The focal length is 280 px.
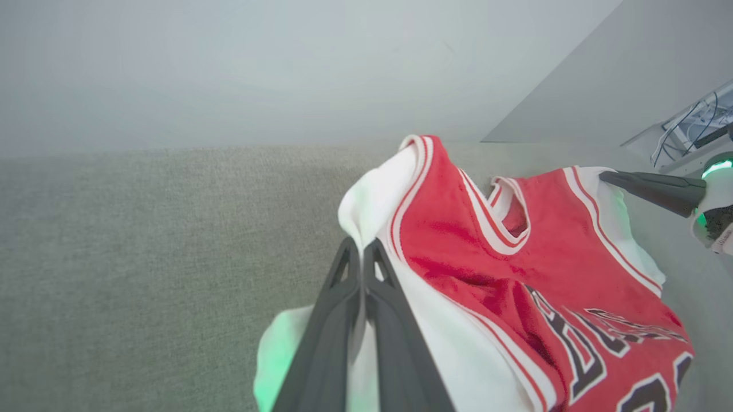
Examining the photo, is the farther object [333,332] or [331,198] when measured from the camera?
[331,198]

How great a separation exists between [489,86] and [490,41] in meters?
0.085

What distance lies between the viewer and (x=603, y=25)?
1.200 feet

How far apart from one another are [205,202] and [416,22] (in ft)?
0.939

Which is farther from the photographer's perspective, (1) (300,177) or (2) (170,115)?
(2) (170,115)

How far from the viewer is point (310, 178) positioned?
250mm

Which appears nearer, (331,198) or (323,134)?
(331,198)

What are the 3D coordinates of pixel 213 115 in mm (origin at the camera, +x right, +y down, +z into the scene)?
(-200, -108, 365)

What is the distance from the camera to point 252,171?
0.235 m

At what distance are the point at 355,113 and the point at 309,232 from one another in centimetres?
25.3

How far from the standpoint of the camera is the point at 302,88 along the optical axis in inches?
14.17

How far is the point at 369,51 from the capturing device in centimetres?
33.3

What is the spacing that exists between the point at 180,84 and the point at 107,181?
0.579 ft

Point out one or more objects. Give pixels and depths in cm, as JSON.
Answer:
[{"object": "pale wall", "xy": [229, 69], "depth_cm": 31.5}]

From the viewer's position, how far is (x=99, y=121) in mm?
331

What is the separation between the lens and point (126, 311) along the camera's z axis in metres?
0.155

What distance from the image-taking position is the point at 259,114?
0.381 metres

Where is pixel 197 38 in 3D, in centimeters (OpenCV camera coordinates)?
(-17.0, -16.2, 27.8)
